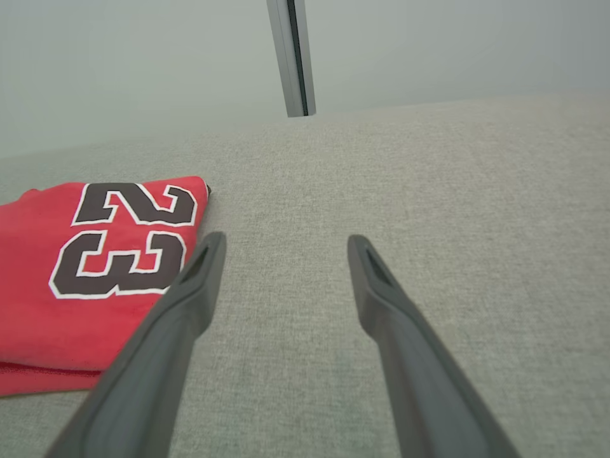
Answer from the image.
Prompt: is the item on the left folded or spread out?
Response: It's folded into a compact stack.

Prompt: Work out how far the spot at pixel column 370, row 179 is from the camera's viewpoint. Answer in cm.
Response: It's 25cm away.

Prompt: Looking at this photo, what's the depth of the spot at pixel column 581, row 306? Answer in cm.
Response: Somewhere near 15cm.

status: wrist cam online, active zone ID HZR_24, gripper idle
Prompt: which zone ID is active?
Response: HZR_24

Prompt: Answer this for the image: the garment @ column 0, row 287 closer to the camera than the spot at pixel column 464, row 355? (yes/no)
Response: no

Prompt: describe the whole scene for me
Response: A red piece of fabric with black and white lettering lies at the left on a grey, fabric-like surface. Two dark gripper fingers reach in from the bottom, with nothing between them. Behind is a pale wall or panel with a metallic strip near the top.

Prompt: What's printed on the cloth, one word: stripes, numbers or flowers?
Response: Numbers

Prompt: i need the depth for the spot at pixel column 63, row 138
Answer in cm.
Response: The camera is 76cm from the spot at pixel column 63, row 138.

